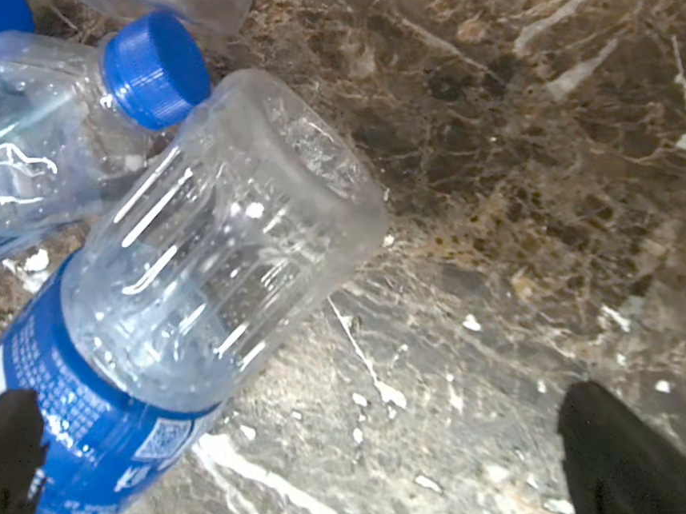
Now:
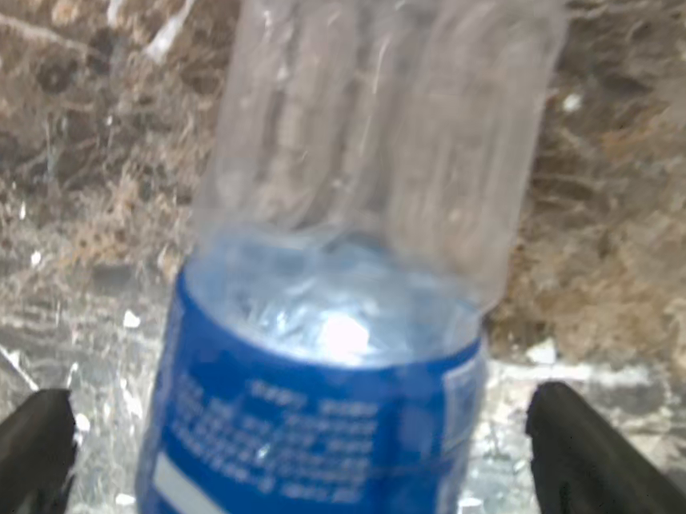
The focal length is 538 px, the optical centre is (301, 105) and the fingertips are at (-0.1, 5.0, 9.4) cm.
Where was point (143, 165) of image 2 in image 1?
[518, 188]
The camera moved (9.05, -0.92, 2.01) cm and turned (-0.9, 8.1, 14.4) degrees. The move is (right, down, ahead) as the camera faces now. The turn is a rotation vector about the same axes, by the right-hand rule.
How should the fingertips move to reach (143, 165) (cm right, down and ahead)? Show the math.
Match in image 1: (518, 188)
Lens distortion: small
Corrected for the turn = (518, 188) rotated by (0.9, -8.1, -14.4) degrees = (446, 131)
Parallax in x = 446 - 143 = 303 px
Pixels from centre = 446 - 301 = 145 px
Depth = (focal length * move right - pixels from centre * move ahead) / parallax = (538 * 9.05 - 145 * 2.01) / 303 = (4868.9 - 291.45) / 303 = 4577.45 / 303 = 15.1 cm
Right of the camera = (x - centre x) * depth / focal length = (143 - 301) * 15.1 / 538 = -4.4 cm
Down from the camera = (y - centre y) * depth / focal length = (165 - 105) * 15.1 / 538 = 1.7 cm
Offset = (right, down, depth) - fingertips = (-4.4, 1.7, 15.1) - (-0.1, 5.0, 9.4) = (-4.3, -3.3, 5.7) cm
Between the fingers? no
